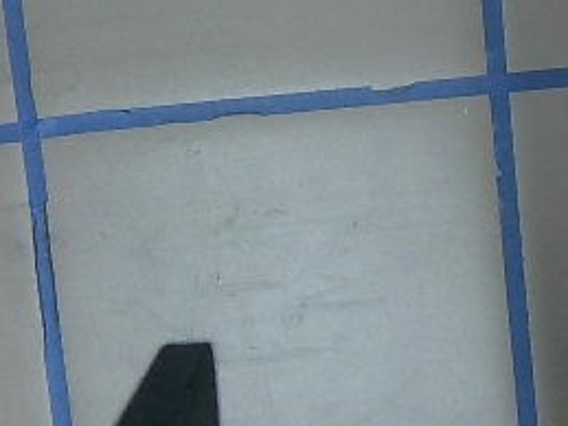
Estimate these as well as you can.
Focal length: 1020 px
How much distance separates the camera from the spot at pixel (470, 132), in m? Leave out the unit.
0.499
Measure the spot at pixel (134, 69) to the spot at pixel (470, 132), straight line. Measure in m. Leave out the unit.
0.171
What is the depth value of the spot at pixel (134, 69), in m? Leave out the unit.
0.524
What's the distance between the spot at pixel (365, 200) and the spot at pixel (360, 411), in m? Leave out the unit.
0.107
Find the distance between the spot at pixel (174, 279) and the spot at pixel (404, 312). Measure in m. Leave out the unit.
0.118
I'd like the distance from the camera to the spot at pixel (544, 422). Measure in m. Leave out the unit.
0.510
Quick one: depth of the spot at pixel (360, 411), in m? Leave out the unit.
0.526
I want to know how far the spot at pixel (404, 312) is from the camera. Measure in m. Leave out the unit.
0.516
